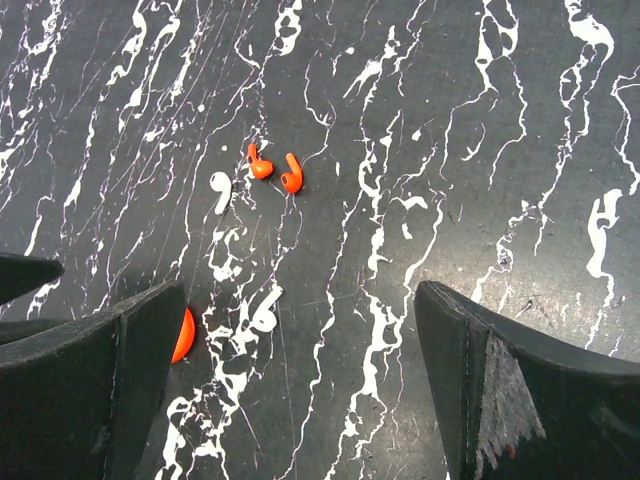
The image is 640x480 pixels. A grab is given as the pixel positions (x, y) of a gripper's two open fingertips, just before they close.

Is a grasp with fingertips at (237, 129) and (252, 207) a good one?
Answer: No

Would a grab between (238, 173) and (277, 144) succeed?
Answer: Yes

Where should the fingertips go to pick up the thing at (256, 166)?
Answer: [[241, 173], [280, 148]]

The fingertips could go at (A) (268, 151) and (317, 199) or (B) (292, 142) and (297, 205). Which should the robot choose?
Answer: B

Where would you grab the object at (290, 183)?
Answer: [[279, 186], [310, 173]]

